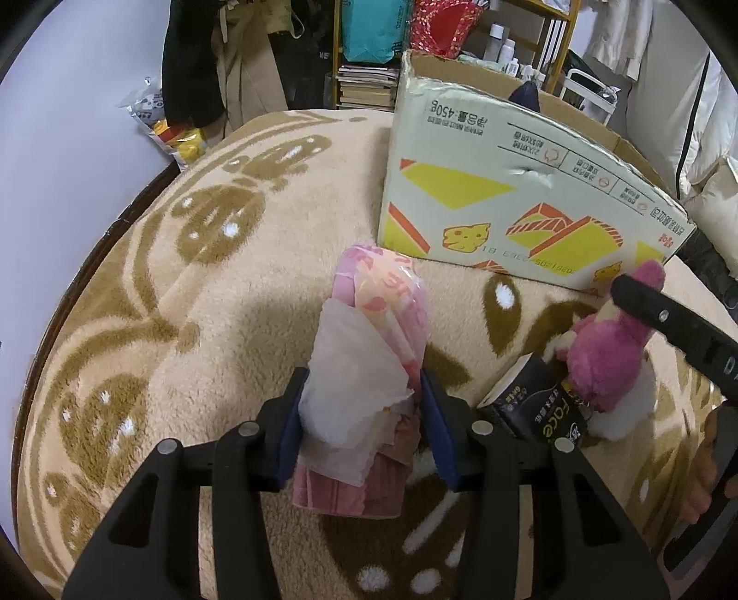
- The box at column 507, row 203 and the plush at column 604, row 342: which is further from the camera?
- The box.
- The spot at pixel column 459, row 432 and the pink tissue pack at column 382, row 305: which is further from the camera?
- The pink tissue pack at column 382, row 305.
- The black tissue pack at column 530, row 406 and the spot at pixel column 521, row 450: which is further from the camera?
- The black tissue pack at column 530, row 406.
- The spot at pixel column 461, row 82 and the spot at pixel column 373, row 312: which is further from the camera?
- The spot at pixel column 461, row 82.
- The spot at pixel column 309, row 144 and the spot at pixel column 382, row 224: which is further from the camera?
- The spot at pixel column 309, row 144.
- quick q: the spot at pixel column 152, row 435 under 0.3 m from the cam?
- Yep.
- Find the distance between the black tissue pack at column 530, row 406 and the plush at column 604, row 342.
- 0.052 m.
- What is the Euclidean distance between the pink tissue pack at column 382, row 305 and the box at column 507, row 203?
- 0.088 m.
